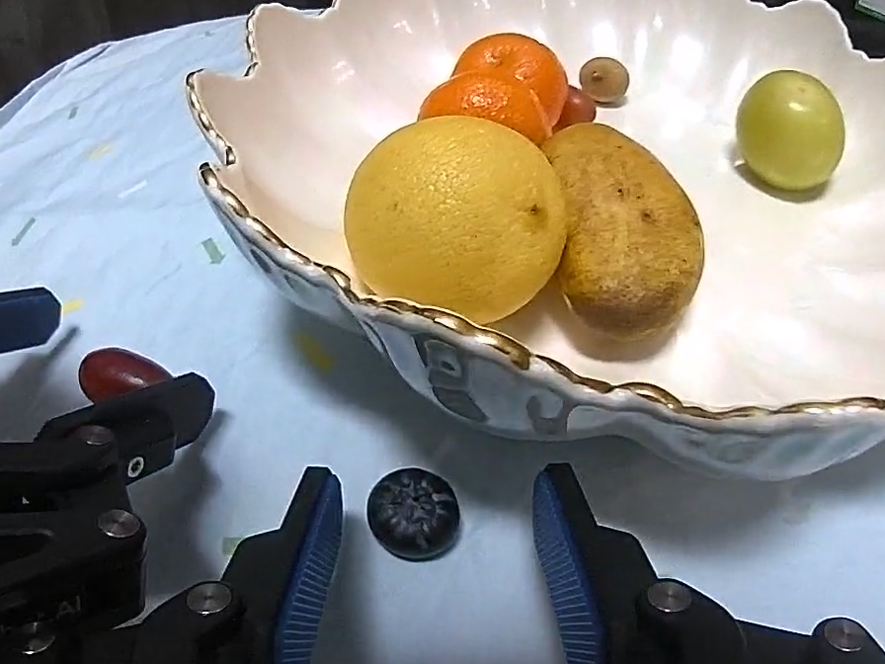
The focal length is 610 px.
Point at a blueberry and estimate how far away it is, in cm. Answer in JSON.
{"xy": [412, 516], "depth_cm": 13.1}
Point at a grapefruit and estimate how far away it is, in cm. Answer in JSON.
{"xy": [455, 217], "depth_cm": 13.3}
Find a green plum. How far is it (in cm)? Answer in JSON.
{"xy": [790, 128], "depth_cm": 19.4}
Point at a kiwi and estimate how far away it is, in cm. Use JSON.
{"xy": [633, 229], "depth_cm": 15.3}
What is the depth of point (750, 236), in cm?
20.0
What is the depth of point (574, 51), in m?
0.268
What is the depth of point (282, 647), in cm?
7.3
